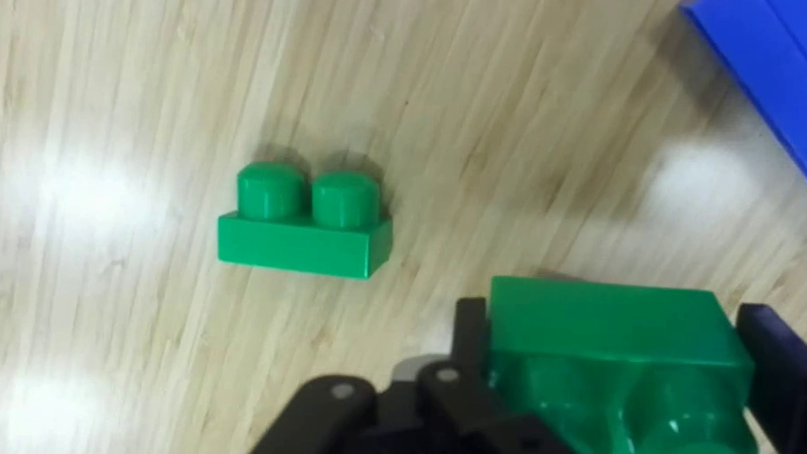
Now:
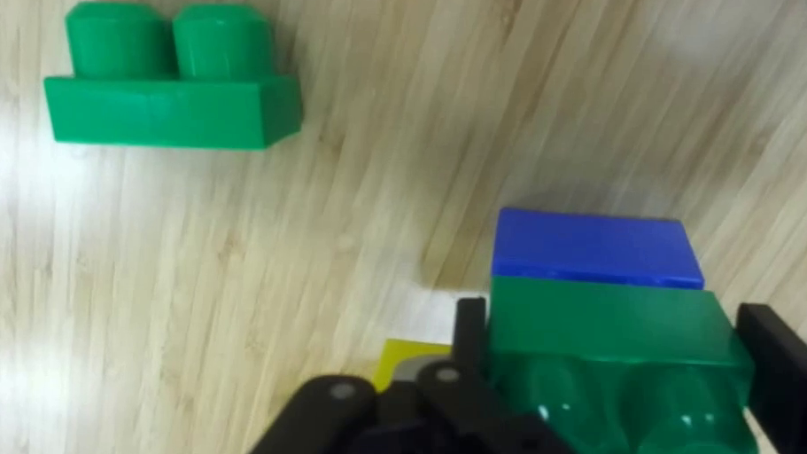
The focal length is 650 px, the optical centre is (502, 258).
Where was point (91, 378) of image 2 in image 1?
[193, 427]
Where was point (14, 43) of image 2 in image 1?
[189, 181]
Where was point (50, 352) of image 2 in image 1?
[164, 404]
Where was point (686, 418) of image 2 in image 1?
moved
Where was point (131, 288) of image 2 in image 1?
[238, 361]
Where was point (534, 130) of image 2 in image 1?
[563, 273]
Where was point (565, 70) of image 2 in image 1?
[590, 233]
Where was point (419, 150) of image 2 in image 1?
[475, 279]
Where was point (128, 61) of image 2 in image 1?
[276, 211]
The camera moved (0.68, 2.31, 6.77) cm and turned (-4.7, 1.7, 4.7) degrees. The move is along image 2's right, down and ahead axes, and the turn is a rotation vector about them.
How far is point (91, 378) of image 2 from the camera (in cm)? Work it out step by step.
Same point in image 1: (193, 427)
Lens distortion: small
Without the rotation = (193, 427) rotated by (4.7, -1.7, -4.7) degrees = (188, 398)
Disparity in x = 188 - 91 = 97 px
Pixels from centre = 188 - 502 = -314 px
Depth = (focal length * move right - pixels from centre * move ahead) / disparity = (650 * 0.68 - (-314) * 6.77) / 97 = (442 - (-2125.78)) / 97 = 2567.78 / 97 = 26.5 cm
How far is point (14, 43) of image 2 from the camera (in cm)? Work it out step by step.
Same point in image 1: (189, 181)
Lens distortion: small
Without the rotation = (189, 181) rotated by (4.7, -1.7, -4.7) degrees = (153, 152)
Disparity in x = 153 - 14 = 139 px
Pixels from centre = 153 - 502 = -349 px
Depth = (focal length * move right - pixels from centre * move ahead) / disparity = (650 * 0.68 - (-349) * 6.77) / 139 = (442 - (-2362.73)) / 139 = 2804.73 / 139 = 20.2 cm
